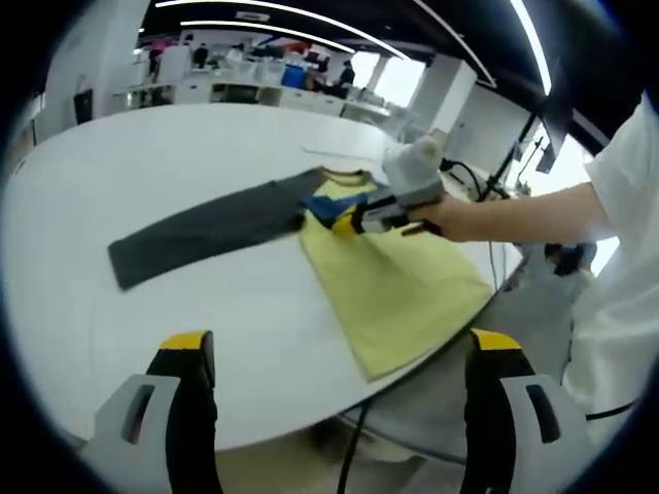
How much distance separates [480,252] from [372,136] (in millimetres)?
830

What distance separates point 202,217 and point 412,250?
370 mm

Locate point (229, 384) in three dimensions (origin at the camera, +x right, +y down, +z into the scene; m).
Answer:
(-0.101, 0.133, 0.152)

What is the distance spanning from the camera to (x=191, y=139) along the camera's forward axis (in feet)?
1.486

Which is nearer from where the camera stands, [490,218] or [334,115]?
[490,218]

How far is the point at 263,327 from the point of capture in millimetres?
209

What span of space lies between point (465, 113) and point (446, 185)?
4.923 metres

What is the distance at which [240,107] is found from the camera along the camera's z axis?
0.794 meters

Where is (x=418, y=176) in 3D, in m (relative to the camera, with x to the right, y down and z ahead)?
(0.092, -0.074, 0.230)

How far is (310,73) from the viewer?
198.0 cm

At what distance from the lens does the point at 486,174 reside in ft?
8.055

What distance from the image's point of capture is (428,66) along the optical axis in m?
4.359

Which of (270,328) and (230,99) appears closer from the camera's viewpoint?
(270,328)

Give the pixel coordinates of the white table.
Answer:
(124, 175)

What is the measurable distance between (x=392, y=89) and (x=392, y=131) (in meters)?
4.958

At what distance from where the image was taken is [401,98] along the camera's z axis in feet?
18.132

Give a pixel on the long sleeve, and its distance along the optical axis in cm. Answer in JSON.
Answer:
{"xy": [211, 228], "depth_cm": 27.5}

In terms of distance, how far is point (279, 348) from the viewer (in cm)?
19.9

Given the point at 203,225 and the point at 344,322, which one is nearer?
the point at 344,322
